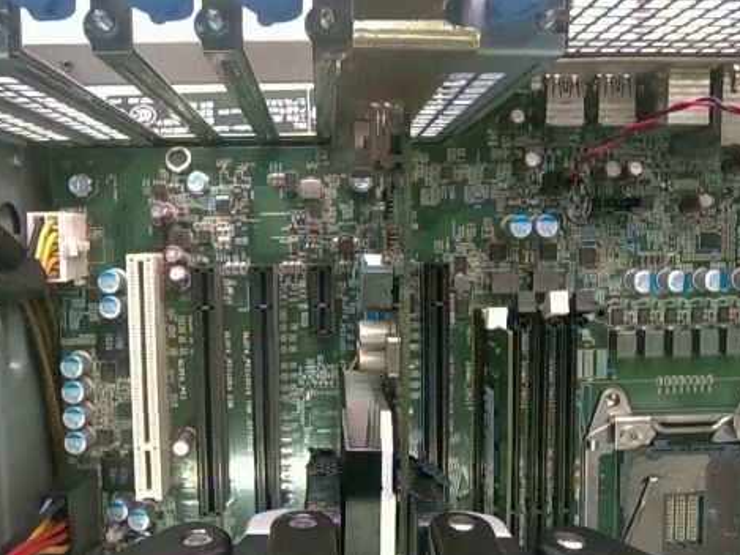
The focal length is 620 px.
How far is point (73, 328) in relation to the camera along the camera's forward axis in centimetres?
21.8

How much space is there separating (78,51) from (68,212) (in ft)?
0.369

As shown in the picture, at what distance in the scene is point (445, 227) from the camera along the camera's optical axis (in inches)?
8.94

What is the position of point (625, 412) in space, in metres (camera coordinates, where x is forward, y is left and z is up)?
(0.235, -0.095, -0.050)

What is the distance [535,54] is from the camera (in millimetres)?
117

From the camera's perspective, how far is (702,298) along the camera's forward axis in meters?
0.235

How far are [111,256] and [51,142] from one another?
0.043 m

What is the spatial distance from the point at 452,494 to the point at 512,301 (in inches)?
2.94

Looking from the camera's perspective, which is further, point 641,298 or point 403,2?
point 641,298

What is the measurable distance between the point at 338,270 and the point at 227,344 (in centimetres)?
4.8

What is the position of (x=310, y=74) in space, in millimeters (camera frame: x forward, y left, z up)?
(136, 13, 45)

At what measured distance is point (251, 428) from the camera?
0.225m

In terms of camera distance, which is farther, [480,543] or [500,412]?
[500,412]

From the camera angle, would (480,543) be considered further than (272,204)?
No

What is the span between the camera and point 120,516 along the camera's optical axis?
0.708 ft

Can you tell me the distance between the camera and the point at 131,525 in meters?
0.216

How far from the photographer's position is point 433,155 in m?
0.225
